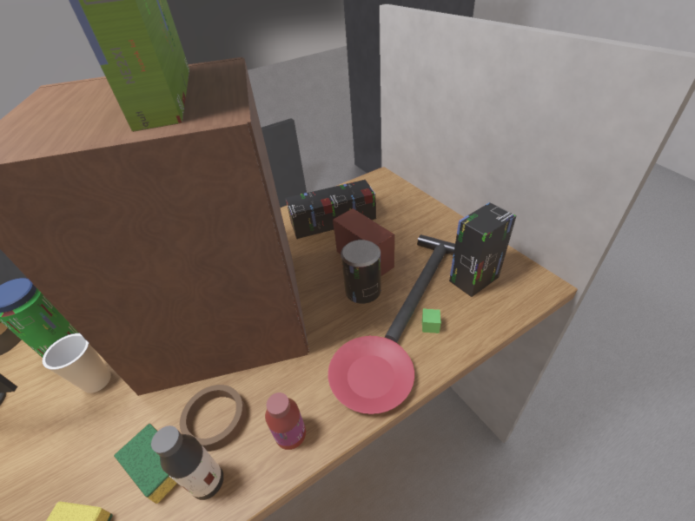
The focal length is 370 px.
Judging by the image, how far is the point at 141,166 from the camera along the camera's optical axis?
0.382 meters

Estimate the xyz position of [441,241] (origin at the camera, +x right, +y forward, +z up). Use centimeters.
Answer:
(20.8, 82.1, 4.1)

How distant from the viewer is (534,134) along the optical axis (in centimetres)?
67.0

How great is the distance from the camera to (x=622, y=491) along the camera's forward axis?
109.7 cm

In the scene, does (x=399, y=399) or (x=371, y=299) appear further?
(x=371, y=299)

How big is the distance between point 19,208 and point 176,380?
357mm

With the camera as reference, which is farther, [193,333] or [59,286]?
[193,333]

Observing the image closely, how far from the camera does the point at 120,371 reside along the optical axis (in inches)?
22.78

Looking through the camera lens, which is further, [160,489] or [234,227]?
[160,489]

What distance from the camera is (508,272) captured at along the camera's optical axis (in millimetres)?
775

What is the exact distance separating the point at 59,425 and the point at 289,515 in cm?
77.3

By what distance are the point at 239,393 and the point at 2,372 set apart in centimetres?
46.1

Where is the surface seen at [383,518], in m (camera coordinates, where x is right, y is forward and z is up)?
(0.106, 1.091, -0.758)

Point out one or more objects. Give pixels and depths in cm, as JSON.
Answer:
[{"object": "block", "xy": [431, 320], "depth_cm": 66.0}, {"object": "box", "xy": [328, 206], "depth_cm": 87.4}, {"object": "hammer", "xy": [420, 284], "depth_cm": 73.4}, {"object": "bottle", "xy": [285, 421], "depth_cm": 49.9}]

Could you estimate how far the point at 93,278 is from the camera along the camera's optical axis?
1.500ft

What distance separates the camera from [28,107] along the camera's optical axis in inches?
18.67

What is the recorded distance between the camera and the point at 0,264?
175.2cm

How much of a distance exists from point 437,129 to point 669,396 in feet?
4.147
